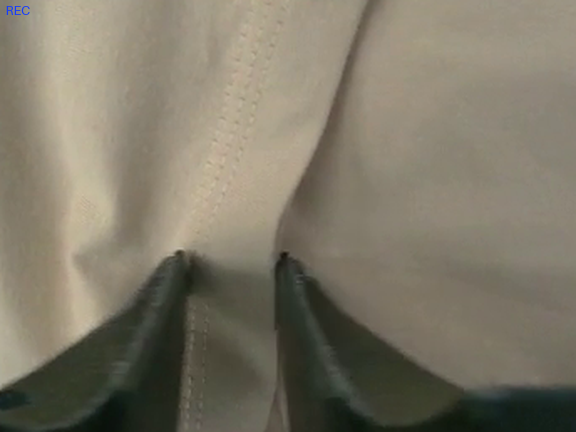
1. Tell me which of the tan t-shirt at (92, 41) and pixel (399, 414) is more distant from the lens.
tan t-shirt at (92, 41)
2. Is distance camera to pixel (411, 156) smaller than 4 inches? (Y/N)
N
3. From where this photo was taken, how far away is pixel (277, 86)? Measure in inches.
5.7
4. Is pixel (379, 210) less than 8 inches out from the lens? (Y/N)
Y
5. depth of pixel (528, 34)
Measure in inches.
5.5
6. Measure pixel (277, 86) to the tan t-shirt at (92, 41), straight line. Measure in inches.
1.7
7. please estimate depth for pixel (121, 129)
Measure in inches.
5.9
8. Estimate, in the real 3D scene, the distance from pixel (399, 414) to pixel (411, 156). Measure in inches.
3.5
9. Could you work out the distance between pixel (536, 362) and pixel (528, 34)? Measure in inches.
3.1
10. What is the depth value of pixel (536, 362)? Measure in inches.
6.6
